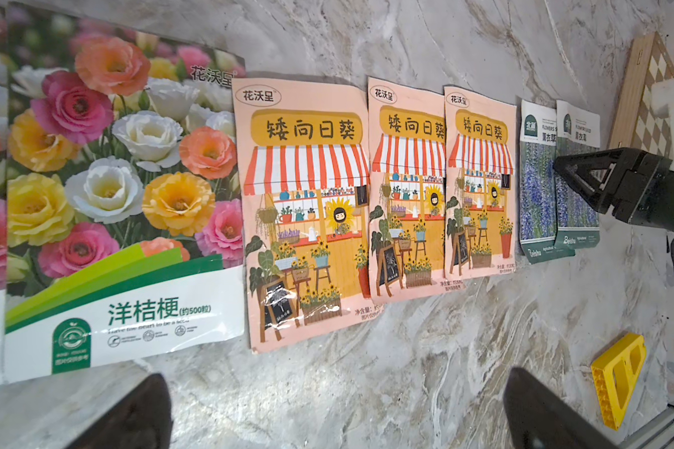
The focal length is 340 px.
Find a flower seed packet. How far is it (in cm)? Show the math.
Pixel: (303, 143)
Opposite edges: (298, 82), (315, 335)
Size in the image = √((315 - 298)² + (335 - 82)²) = 254 px
Physical size ≈ 17.1 cm
Depth = focal length × physical size / size in the image = 340 × 17.1 / 254 = 22.9 cm
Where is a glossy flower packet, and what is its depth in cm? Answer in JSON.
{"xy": [407, 112], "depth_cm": 29.6}
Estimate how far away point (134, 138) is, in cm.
19.3
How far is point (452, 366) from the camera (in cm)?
32.0
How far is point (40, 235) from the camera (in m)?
0.171
